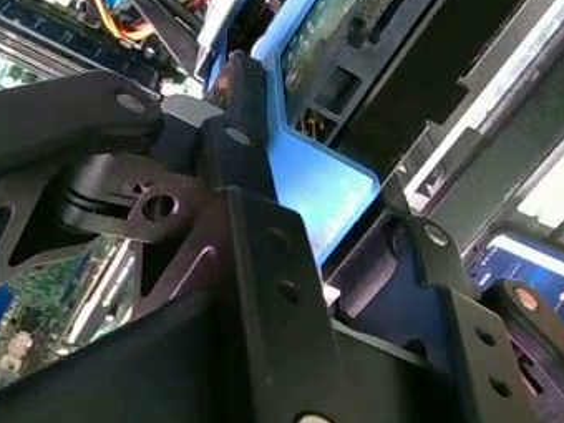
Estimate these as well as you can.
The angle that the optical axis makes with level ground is 57°.
